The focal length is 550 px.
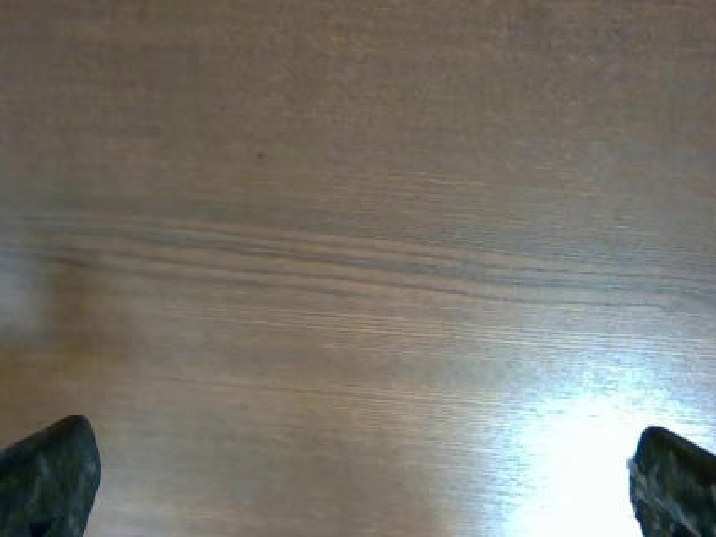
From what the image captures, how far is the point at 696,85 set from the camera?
29.5 centimetres

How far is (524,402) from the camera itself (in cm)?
34.9

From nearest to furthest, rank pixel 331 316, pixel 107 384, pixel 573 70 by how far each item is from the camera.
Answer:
pixel 573 70, pixel 331 316, pixel 107 384

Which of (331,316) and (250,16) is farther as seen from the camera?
(331,316)

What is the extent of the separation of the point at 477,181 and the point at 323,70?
108 mm

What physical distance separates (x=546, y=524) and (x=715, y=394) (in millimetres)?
139

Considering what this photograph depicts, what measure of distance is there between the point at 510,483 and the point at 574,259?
6.17 inches

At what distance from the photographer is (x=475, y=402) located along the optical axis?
1.152 feet

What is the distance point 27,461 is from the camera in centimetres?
7.8

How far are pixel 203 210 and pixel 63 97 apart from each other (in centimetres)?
10.3

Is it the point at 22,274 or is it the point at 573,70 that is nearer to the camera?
the point at 573,70

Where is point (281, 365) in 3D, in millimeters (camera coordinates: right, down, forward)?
(-49, 62, 354)

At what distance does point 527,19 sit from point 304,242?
0.581 feet

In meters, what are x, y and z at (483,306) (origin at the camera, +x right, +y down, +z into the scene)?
(0.077, 0.023, 0.335)

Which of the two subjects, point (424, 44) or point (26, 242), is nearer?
point (424, 44)

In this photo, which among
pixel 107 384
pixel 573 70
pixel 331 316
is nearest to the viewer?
pixel 573 70

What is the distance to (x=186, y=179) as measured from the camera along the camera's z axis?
12.90 inches

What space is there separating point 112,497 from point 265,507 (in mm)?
109

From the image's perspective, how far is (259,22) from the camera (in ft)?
0.994

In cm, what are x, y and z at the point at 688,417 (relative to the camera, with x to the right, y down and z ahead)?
(21.1, 9.5, 34.4)

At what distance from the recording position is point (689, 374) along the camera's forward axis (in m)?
0.337

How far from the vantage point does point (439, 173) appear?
317 mm

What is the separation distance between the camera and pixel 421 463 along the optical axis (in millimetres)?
365
